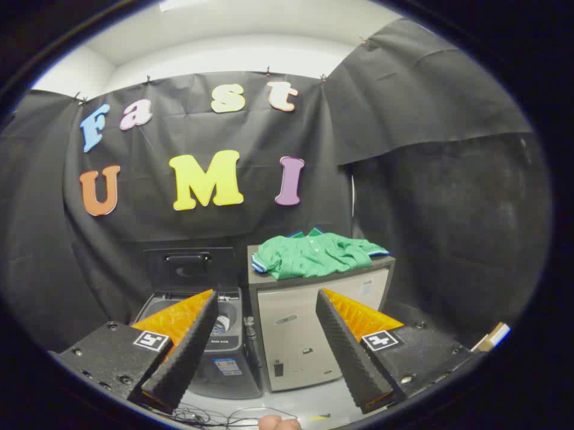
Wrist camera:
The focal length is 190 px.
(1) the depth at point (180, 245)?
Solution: 89.8 centimeters
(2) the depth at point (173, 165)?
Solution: 82.9 centimeters
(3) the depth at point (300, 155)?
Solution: 102.0 centimeters
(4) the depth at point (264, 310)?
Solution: 41.0 centimeters
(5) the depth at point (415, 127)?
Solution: 52.4 centimeters
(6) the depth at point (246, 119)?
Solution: 91.7 centimeters
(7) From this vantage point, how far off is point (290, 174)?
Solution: 101.6 centimeters
